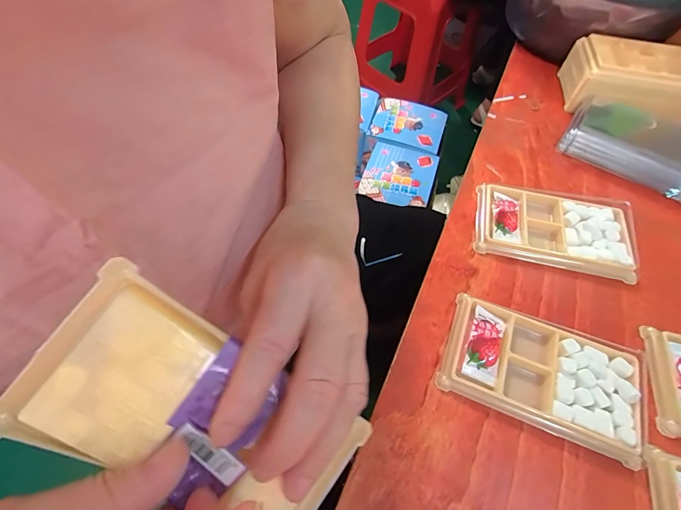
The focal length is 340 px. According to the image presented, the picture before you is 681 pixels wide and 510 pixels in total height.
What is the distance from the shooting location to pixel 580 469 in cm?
23.0

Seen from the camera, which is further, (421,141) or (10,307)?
(421,141)

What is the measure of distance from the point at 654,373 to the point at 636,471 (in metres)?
0.07

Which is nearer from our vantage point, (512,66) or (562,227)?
(562,227)

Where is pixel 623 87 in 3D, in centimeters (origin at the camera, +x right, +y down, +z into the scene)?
(30.6, -18.2, 37.2)

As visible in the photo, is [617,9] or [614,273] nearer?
[614,273]

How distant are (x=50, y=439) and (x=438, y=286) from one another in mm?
260

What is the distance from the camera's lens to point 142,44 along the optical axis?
144mm

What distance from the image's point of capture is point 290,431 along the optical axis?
0.461 ft

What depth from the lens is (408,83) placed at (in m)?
1.18

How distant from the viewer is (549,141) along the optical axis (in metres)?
0.38

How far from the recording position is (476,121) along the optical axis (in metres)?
1.35

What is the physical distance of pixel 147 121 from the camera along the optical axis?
15.8 cm

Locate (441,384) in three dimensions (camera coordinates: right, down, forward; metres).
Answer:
(0.074, 0.095, 0.251)

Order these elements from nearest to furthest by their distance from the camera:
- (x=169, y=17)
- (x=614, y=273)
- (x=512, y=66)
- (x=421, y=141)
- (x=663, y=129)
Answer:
(x=169, y=17), (x=614, y=273), (x=663, y=129), (x=512, y=66), (x=421, y=141)

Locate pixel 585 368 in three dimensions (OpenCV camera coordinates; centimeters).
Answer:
(17.8, 8.3, 24.9)

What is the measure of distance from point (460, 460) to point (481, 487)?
0.060 feet

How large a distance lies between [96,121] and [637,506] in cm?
37.3

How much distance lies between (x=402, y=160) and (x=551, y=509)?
25.15 inches

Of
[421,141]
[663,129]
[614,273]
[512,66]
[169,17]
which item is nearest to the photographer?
[169,17]

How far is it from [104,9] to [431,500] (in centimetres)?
30.4

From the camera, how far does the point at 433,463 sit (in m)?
0.23

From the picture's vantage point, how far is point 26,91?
0.12 m
